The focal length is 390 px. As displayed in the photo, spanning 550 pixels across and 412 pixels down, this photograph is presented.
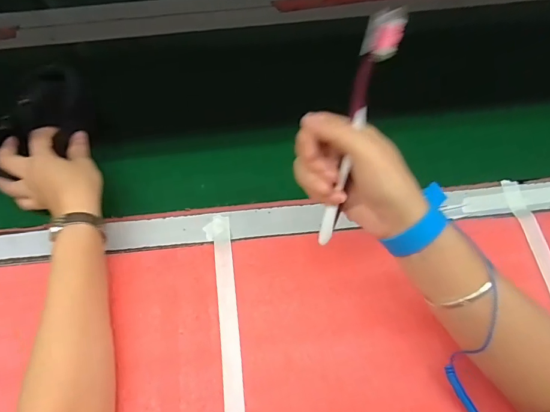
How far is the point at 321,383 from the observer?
1.252 ft

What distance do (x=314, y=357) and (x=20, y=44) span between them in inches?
24.09

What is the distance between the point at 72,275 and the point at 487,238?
447 mm

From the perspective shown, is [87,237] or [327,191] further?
[87,237]

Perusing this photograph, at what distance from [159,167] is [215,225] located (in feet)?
0.688

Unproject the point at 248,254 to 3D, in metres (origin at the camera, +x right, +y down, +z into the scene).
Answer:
(-0.030, 0.056, 0.435)

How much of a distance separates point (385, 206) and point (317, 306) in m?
0.159

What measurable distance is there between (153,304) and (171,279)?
32mm

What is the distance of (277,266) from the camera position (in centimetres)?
42.9

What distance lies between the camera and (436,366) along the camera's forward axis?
0.381 metres

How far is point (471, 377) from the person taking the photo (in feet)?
1.178

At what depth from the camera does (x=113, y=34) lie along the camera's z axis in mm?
570

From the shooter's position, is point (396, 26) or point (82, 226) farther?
point (82, 226)

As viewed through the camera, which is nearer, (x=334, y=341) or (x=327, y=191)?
(x=327, y=191)

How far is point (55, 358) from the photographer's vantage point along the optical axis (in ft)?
1.089

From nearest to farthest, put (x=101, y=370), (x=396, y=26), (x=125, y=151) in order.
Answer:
1. (x=396, y=26)
2. (x=101, y=370)
3. (x=125, y=151)

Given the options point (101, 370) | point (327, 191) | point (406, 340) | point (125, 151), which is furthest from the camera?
point (125, 151)

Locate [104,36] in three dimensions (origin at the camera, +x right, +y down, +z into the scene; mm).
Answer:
(-250, -245, 561)

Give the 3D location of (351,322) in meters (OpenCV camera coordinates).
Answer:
(0.079, 0.122, 0.401)

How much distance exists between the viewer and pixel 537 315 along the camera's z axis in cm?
32.7

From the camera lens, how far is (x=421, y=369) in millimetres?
382

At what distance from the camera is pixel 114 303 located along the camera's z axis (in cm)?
40.3

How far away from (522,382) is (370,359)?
0.423 feet
